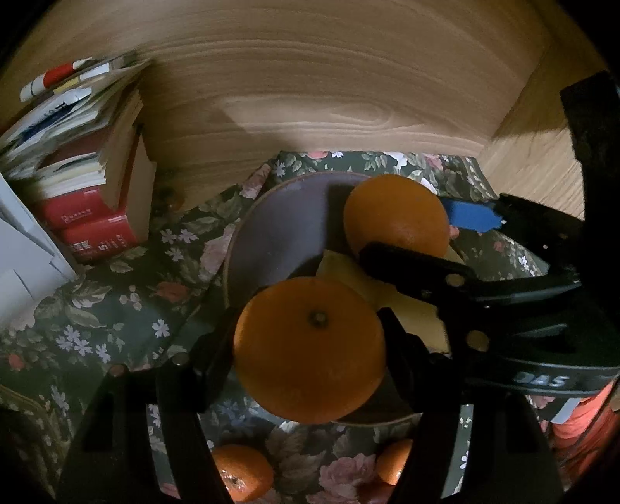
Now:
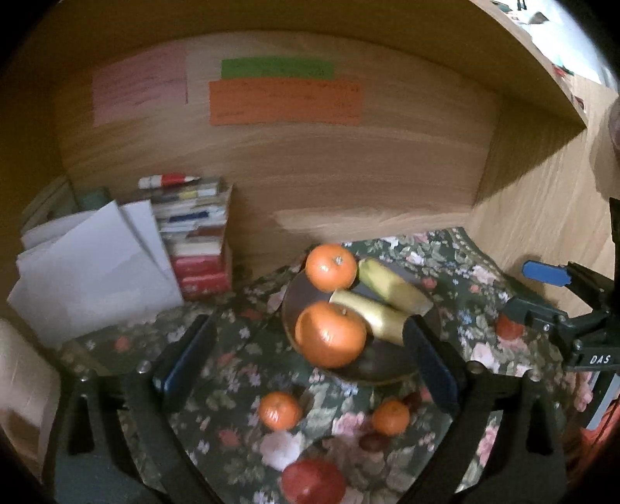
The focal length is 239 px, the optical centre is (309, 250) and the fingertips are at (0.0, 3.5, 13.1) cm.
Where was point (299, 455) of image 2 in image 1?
out of view
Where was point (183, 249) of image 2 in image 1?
[53, 186]
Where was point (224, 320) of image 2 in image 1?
[126, 307]
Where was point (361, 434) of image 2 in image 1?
[360, 482]
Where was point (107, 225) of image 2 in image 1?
out of view
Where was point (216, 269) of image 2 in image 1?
[108, 211]
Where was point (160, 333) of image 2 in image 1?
[46, 340]
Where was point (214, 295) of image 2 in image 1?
[116, 252]
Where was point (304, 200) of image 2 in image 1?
[272, 82]
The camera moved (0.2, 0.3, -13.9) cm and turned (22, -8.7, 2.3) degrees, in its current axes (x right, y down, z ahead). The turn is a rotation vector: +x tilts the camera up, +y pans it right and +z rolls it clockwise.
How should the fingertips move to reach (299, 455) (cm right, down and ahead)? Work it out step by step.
In image 1: out of view, so can't triangulate
Depth by eye ≈ 14.8 cm
Right of the camera ≈ -0.9 cm
Down from the camera ≈ 17.5 cm
Offset = (right, down, depth) − fingertips = (-0.9, 17.5, 14.8) − (0.0, 3.5, 13.1) = (-0.9, 14.0, 1.7) cm
If I closed now, would that point be between the fingertips? no
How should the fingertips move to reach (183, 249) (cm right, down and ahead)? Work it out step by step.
In image 1: (53, 186)
Lens distortion: too large to triangulate
Depth by eye ≈ 24.1 cm
Right of the camera ≈ -14.1 cm
Down from the camera ≈ -0.1 cm
Offset = (right, down, depth) − fingertips = (-14.1, -0.1, 24.1) − (0.0, 3.5, 13.1) = (-14.1, -3.6, 11.0) cm
If I closed now, would that point be between the fingertips? no
